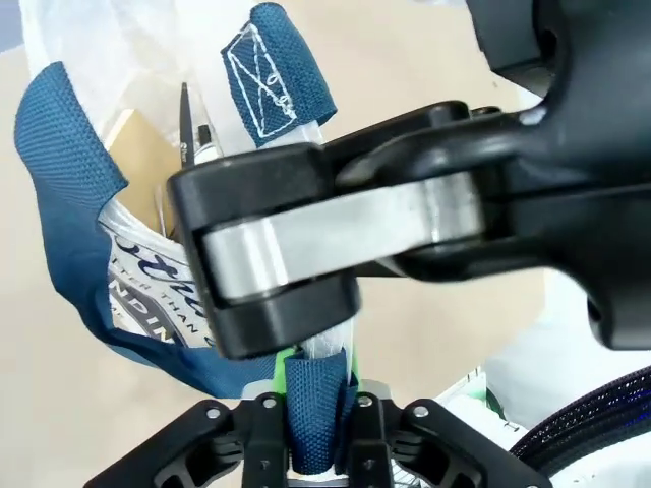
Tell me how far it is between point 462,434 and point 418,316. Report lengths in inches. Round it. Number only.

18

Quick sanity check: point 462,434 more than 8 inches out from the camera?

No

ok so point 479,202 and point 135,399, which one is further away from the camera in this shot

point 135,399

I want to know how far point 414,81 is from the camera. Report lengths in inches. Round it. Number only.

19

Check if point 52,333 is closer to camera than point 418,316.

Yes

